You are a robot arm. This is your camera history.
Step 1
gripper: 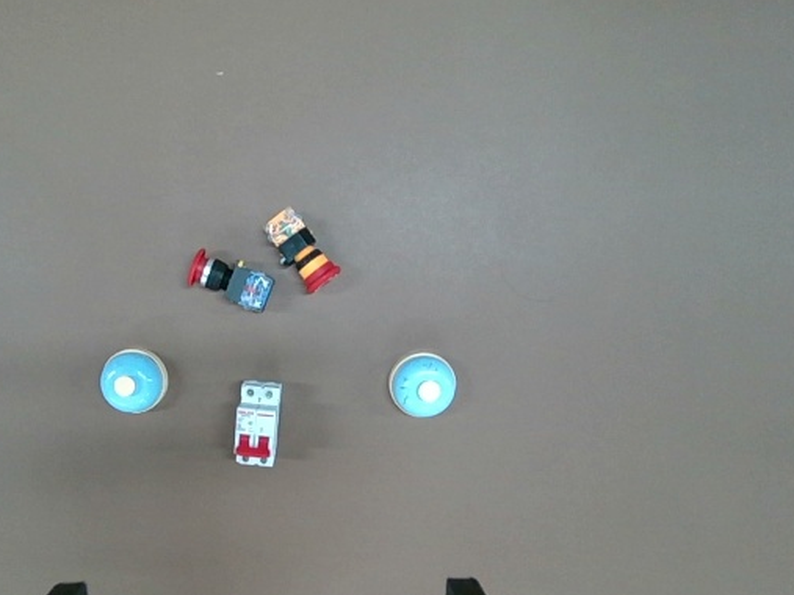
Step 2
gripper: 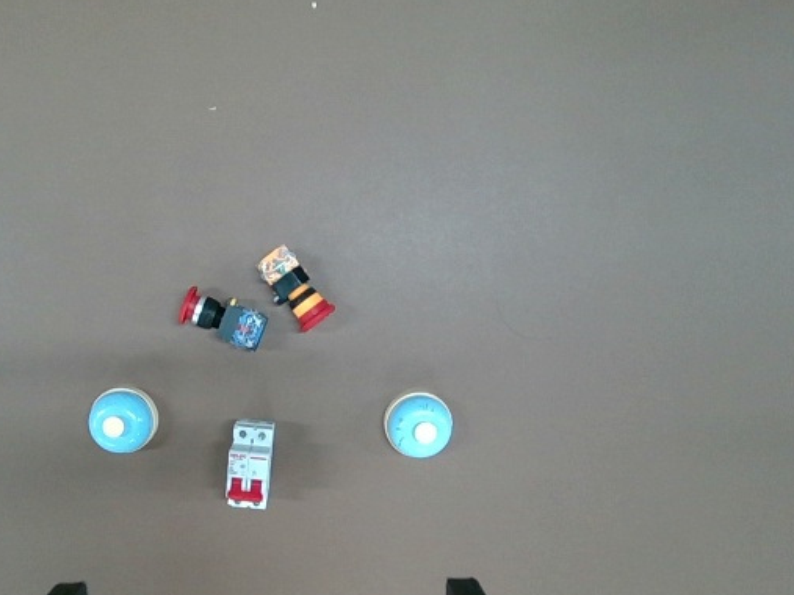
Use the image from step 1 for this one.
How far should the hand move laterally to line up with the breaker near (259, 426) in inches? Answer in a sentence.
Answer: Measured sideways from the fingers, the position of the breaker near (259, 426) is 1.1 in left.
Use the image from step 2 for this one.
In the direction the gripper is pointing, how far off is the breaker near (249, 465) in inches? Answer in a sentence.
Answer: Along the tool axis, the breaker near (249, 465) sits beyond the tool tip by 14.4 in.
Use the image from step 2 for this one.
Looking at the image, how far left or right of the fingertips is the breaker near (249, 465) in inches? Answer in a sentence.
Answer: The sideways correction needed to align the end effector with the breaker near (249, 465) is 1.4 in left.
